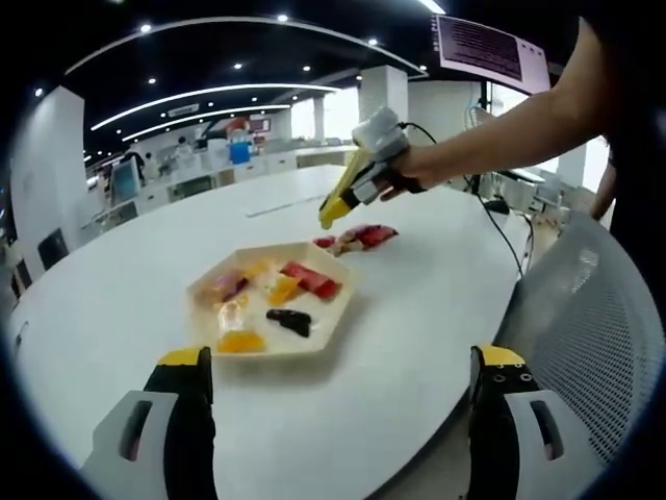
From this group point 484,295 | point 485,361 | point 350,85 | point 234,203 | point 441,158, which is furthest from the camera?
point 350,85

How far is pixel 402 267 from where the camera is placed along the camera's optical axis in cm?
32.7

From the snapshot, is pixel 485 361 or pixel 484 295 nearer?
pixel 485 361

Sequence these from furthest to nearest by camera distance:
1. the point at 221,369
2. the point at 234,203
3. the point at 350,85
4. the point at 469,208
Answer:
1. the point at 350,85
2. the point at 234,203
3. the point at 469,208
4. the point at 221,369

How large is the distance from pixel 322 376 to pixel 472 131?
0.373m

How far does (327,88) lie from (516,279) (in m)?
6.070

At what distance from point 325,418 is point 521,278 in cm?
36.3

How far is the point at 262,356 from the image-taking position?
175 mm

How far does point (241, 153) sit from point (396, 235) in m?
2.439

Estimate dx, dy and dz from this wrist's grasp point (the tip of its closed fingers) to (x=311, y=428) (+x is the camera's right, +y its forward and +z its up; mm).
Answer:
(-20, 7, -86)

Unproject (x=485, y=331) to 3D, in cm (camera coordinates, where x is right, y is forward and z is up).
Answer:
(16.8, 20.3, -9.0)

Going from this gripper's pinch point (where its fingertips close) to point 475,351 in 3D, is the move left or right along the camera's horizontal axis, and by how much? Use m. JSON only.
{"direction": "right", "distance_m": 0.073}

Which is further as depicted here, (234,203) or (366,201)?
(234,203)

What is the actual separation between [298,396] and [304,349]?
50 mm

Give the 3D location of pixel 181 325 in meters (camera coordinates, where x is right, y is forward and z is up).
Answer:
(-0.203, 0.217, -0.091)

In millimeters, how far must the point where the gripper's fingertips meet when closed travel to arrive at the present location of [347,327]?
108

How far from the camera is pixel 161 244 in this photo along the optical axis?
0.426 m

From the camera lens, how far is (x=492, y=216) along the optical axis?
53.9cm

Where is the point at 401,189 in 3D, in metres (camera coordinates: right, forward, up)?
(0.098, 0.337, 0.105)

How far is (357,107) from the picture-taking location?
4.297 m

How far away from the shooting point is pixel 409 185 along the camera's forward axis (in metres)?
0.330

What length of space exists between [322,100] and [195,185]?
13.814 ft

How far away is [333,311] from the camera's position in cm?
24.2

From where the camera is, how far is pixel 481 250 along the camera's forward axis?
0.366m

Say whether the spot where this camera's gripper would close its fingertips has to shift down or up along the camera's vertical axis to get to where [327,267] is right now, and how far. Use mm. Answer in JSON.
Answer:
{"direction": "up", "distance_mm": 33}

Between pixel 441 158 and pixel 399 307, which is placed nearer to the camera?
pixel 399 307

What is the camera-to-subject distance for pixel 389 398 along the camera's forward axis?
153 mm
